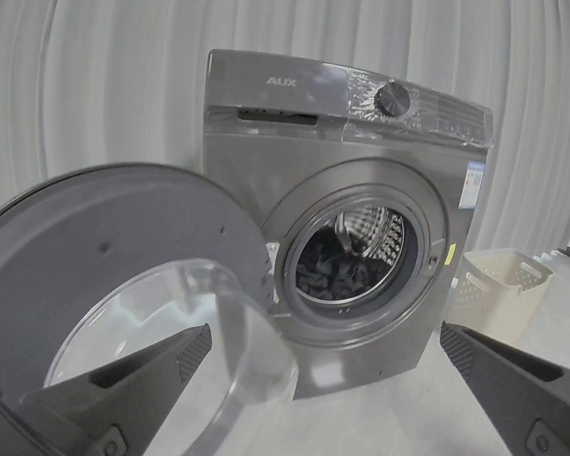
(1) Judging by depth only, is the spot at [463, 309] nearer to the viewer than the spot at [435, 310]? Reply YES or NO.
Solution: NO
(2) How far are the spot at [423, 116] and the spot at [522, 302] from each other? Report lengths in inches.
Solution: 31.7 inches
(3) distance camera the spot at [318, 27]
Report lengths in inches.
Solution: 25.5 inches
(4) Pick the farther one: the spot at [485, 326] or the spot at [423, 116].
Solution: The spot at [485, 326]
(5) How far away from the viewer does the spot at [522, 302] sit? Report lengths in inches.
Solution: 24.0 inches
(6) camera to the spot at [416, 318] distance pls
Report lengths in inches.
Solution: 22.9 inches
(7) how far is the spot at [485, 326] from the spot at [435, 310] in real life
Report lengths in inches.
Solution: 12.0 inches
